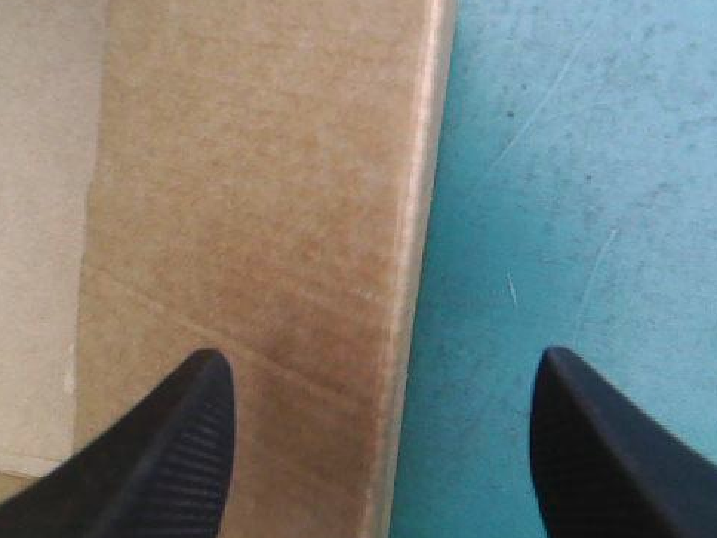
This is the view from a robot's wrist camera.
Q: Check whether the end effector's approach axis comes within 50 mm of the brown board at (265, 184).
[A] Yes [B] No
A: [A]
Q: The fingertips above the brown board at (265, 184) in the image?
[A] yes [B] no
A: [B]
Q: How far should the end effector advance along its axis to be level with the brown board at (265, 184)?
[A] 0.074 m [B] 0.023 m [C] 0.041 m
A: [C]
